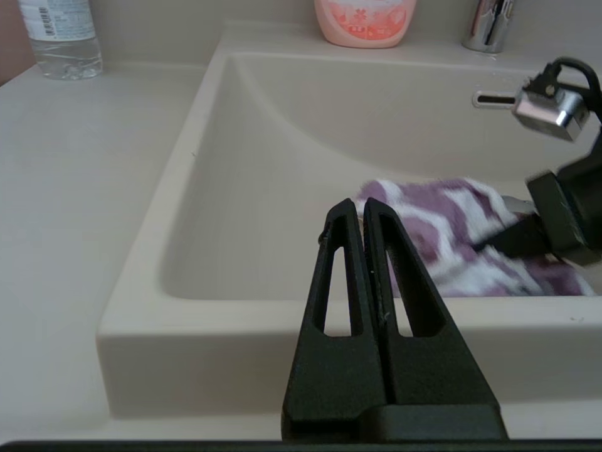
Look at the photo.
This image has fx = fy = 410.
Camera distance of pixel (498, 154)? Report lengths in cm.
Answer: It's about 44.4cm away.
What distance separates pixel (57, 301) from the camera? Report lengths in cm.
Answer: Looks like 22.6cm.
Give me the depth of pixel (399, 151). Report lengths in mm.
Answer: About 439mm from the camera.
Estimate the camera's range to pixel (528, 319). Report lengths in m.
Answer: I'd estimate 0.140m.
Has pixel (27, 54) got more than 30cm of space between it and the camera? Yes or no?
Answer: yes
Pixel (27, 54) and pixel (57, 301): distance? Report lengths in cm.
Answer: 43.0cm
